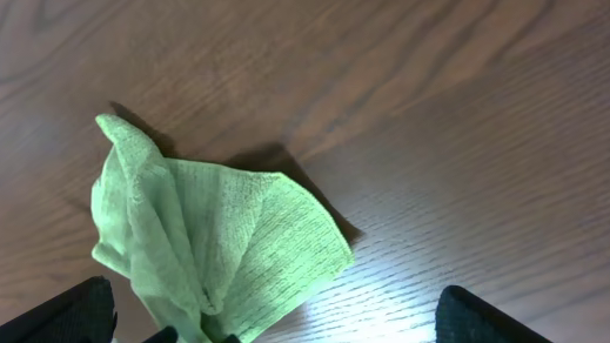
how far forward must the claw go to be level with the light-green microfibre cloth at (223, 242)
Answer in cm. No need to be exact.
19 cm.
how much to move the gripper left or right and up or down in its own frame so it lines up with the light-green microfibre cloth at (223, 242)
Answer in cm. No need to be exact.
4 cm left, 11 cm down.
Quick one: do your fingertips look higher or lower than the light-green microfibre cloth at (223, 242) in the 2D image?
Lower.
